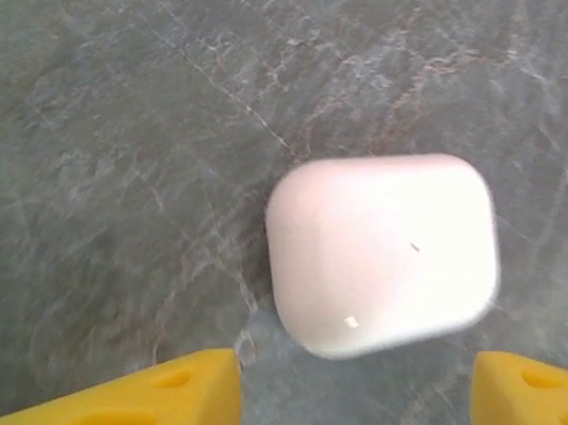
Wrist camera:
<question>What distance separates point <358, 122> from the camera? Give it in cm. Round it. Number only.</question>
<answer>15</answer>
<question>Find the depth of the white charging case near <381, 253>. Give it in cm. Round it. Number only.</question>
<answer>13</answer>
<question>What's the camera's distance to point <416, 257>? Give it in cm. Round it. Number only.</question>
<answer>13</answer>
<question>Is point <472, 264> nearer than 30 centimetres to the camera or not? True or false?</question>
<answer>true</answer>
<question>Taking 7.9 centimetres as the threshold, is point <442, 13> beyond it from the camera? True or false?</question>
<answer>true</answer>
